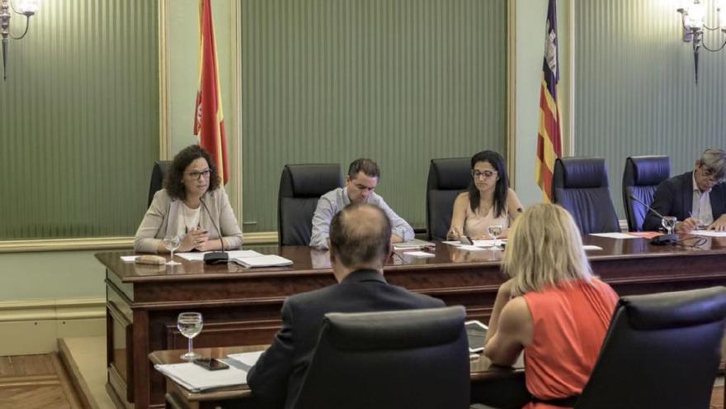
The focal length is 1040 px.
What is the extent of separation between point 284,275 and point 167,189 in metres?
1.01

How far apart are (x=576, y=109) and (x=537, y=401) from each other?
479 cm

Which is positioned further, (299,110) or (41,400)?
(299,110)

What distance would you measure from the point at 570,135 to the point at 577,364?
186 inches

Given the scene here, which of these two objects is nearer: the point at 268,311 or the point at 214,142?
the point at 268,311

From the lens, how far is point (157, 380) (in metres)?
4.24

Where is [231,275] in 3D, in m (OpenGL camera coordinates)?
(-0.55, -0.30, -4.35)

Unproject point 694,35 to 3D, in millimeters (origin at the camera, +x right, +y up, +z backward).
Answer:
(2352, 1195, -7375)

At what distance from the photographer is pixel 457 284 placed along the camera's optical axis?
4.76 meters

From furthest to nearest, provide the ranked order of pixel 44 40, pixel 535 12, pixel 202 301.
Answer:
pixel 535 12 → pixel 44 40 → pixel 202 301

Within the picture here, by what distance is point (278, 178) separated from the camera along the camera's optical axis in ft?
21.8

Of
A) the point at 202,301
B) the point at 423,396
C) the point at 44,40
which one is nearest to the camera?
the point at 423,396

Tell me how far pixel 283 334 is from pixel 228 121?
411 cm

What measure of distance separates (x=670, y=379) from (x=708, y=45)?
18.3ft

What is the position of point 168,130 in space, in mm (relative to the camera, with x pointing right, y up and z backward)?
(-1172, 443, -6266)

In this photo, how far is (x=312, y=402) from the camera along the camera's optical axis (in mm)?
2371

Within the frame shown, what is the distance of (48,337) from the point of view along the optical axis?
6168mm

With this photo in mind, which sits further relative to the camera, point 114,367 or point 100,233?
point 100,233

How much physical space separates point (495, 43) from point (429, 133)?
782 millimetres

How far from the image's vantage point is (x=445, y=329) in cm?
238

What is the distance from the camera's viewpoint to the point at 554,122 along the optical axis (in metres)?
6.91

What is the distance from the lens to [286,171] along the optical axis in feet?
18.5

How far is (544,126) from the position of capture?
6957 mm
